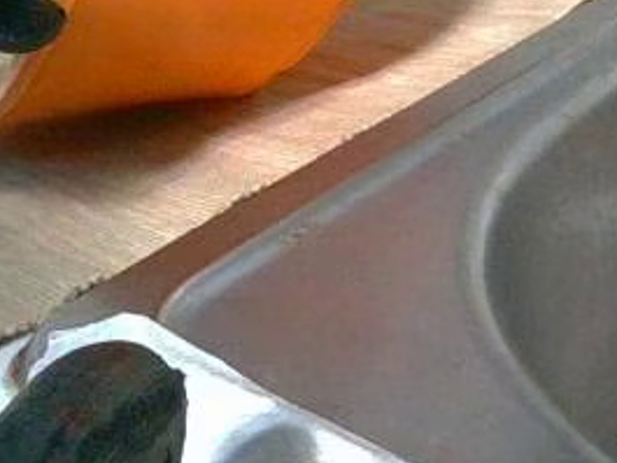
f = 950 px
farther one between the surface at (313, 38) and the surface at (334, 215) = the surface at (313, 38)
depth to the surface at (61, 375) = 3 inches
the surface at (15, 82) distance from viewpoint = 10 inches
depth of the surface at (203, 254) = 8 inches
